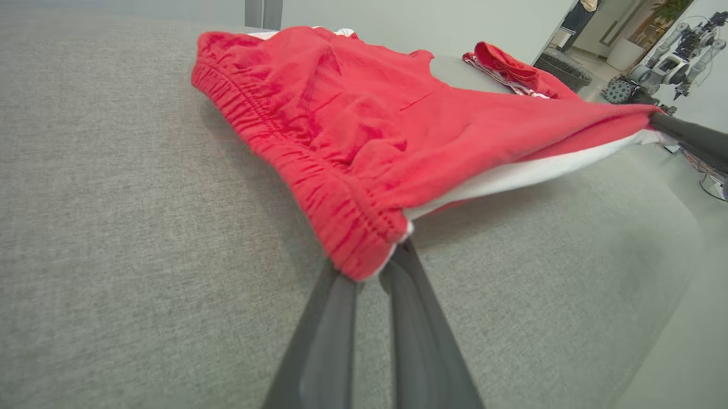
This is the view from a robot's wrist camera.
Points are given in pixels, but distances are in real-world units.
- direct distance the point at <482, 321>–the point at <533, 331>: 1.5 inches.
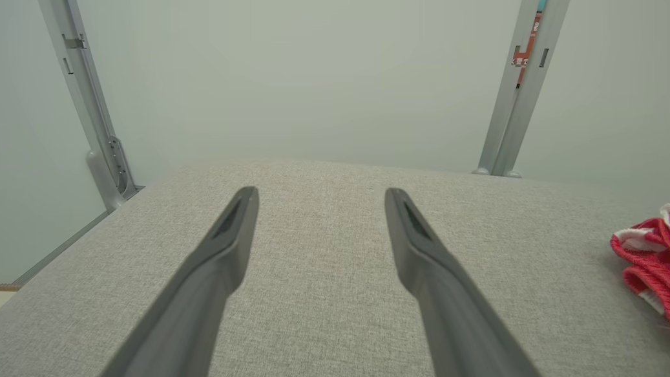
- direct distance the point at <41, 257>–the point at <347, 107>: 29.8 inches.
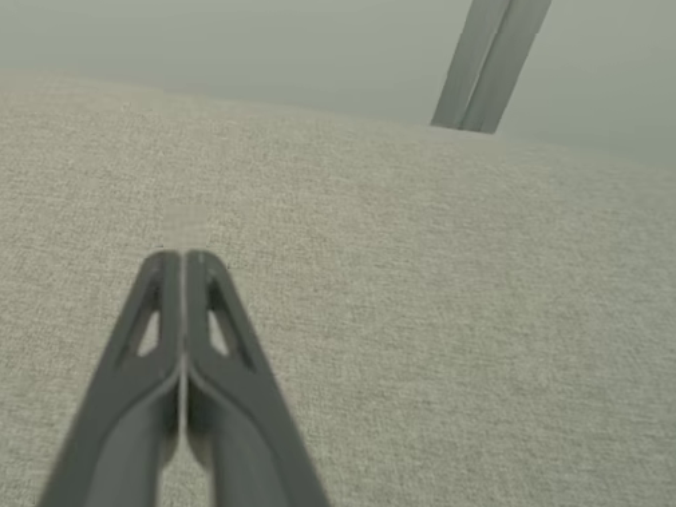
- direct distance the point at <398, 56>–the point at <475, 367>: 21.5 inches.
